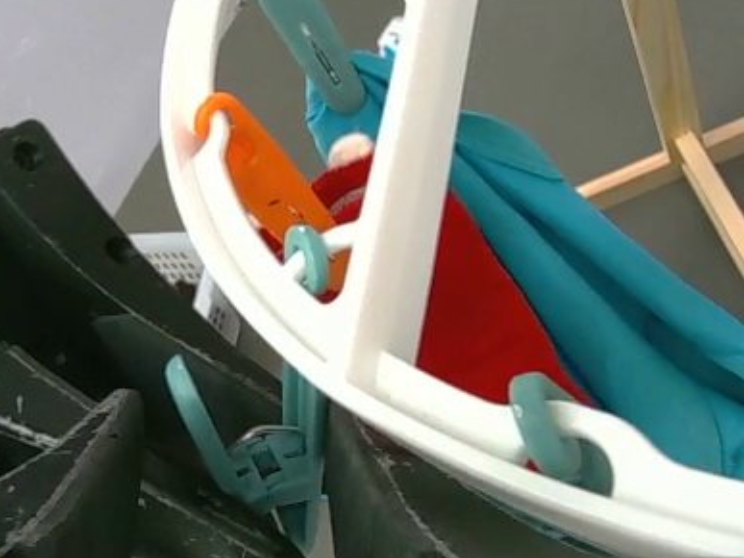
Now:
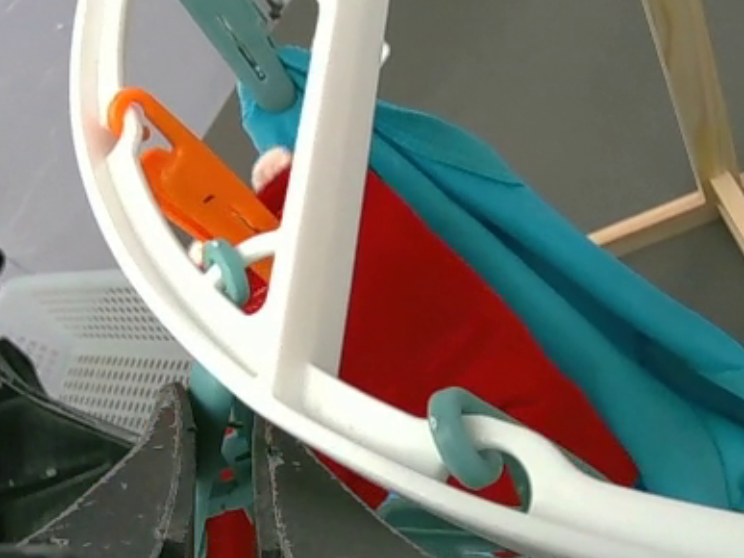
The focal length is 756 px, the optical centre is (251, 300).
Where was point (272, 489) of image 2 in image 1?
on the gripper
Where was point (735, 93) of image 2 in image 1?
[699, 57]
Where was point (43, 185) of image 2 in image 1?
hidden
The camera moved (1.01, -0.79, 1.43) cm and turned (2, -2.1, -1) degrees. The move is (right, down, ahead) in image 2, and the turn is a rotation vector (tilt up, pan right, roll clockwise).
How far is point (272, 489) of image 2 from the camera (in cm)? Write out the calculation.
In image 1: it moves with the camera, so can't triangulate
Depth by eye ≈ 9.5 cm
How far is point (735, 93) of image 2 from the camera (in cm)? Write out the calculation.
In image 1: (699, 57)
Lens distortion: small
Without the rotation = (699, 57) rotated by (-2, 2.1, 1) degrees = (736, 89)
Shift in y = 89 − 93 = -4 px, too small to triangulate
Depth by eye ≈ 55.9 cm
